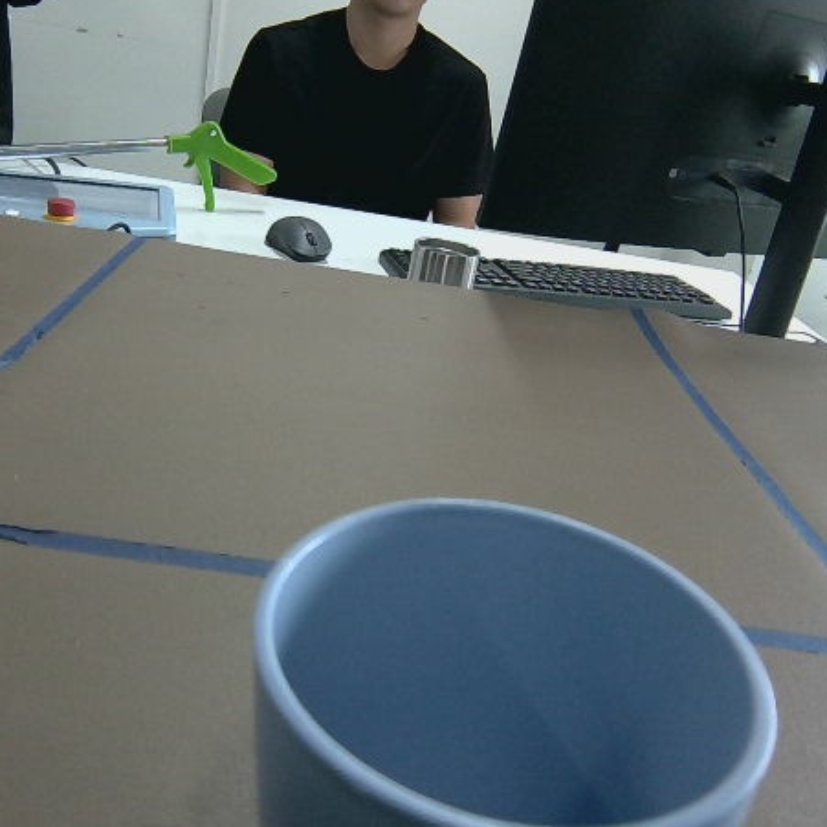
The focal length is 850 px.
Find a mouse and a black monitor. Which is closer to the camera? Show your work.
Mouse: at (299, 239), depth ≈ 105.1 cm
Black monitor: at (679, 70), depth ≈ 71.9 cm
Depths: 71.9 < 105.1
Closer: black monitor
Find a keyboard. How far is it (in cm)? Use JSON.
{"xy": [543, 281], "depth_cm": 106.1}
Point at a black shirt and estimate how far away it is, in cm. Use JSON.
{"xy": [356, 138], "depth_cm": 148.2}
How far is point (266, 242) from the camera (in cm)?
109.2
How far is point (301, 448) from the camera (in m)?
0.400
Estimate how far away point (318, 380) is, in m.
0.474
